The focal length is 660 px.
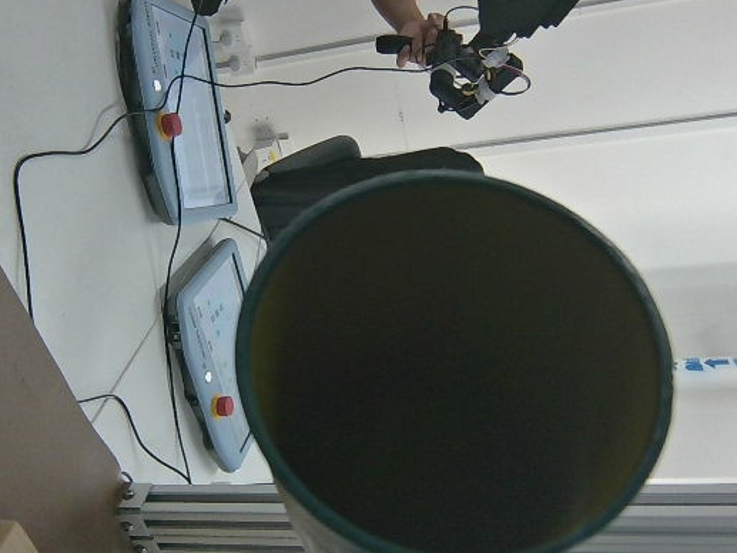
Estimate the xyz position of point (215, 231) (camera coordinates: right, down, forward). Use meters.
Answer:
(-0.239, -0.071, 1.034)

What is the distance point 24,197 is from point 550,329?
2.003 ft

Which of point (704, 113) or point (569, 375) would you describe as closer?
point (569, 375)

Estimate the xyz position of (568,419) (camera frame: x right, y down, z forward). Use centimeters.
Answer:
(4.2, 3.0, 14.1)

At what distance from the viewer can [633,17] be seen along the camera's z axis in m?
2.083

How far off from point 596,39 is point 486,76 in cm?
130.6

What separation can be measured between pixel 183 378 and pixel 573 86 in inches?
71.27

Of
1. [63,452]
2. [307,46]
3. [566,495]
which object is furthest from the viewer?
[307,46]

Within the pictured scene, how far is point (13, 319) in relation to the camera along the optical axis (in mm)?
447

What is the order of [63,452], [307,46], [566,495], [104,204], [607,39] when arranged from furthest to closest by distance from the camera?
[307,46]
[607,39]
[104,204]
[63,452]
[566,495]

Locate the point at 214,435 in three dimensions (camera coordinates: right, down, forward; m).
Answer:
(-0.213, 0.220, 0.908)

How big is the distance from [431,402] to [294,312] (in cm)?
5.7

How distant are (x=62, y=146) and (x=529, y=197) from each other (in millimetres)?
671

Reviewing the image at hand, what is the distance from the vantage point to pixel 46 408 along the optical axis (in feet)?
1.545

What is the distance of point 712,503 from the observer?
0.458 m

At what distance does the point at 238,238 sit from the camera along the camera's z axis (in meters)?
1.123

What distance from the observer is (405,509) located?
0.179 m

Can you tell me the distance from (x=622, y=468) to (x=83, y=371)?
674 millimetres

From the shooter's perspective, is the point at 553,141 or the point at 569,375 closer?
the point at 569,375

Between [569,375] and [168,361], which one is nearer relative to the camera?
[569,375]

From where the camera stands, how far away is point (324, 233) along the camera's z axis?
0.402 ft

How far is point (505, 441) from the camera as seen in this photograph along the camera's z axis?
0.160 metres

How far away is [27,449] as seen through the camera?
45.0 cm
